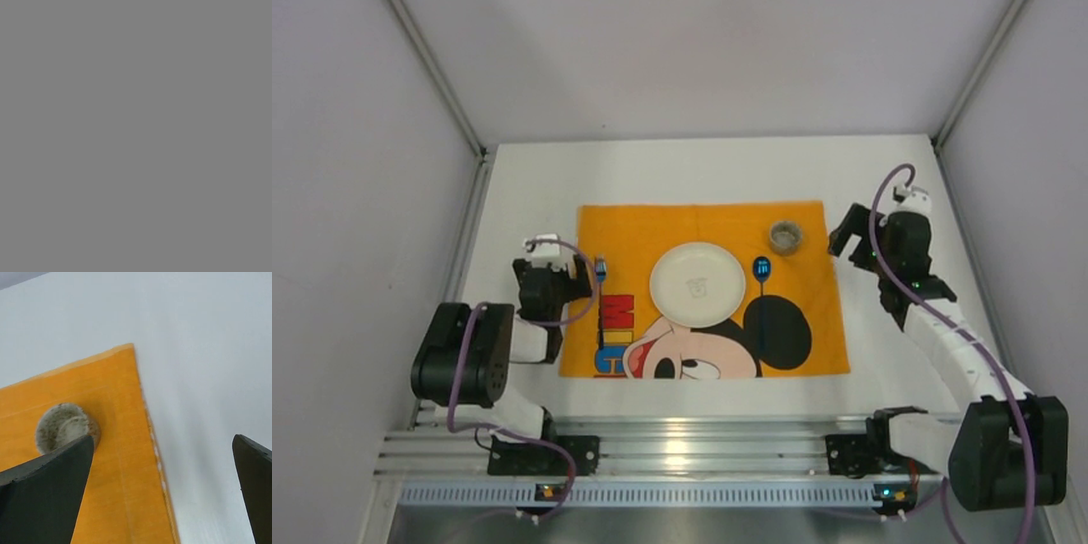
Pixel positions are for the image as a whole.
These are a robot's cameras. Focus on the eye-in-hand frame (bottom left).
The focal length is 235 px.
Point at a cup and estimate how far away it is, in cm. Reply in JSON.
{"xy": [66, 427], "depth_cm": 31.7}
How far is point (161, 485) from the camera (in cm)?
27.7
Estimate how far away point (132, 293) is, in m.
0.376
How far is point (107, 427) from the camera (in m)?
0.311
